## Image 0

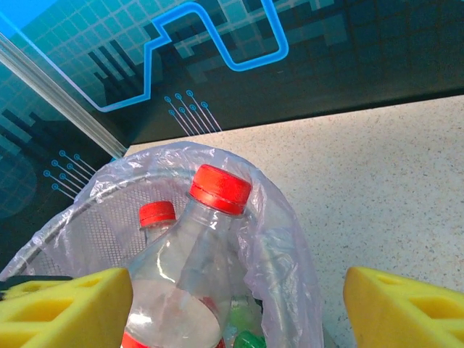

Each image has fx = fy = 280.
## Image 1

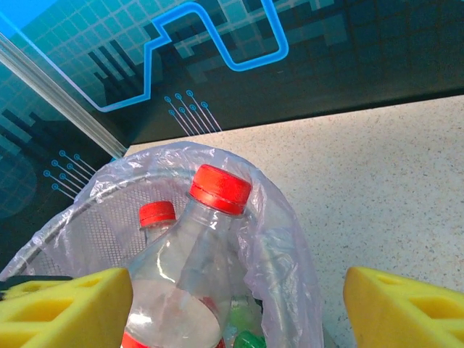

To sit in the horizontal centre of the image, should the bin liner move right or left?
Right.
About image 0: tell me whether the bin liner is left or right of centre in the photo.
Left.
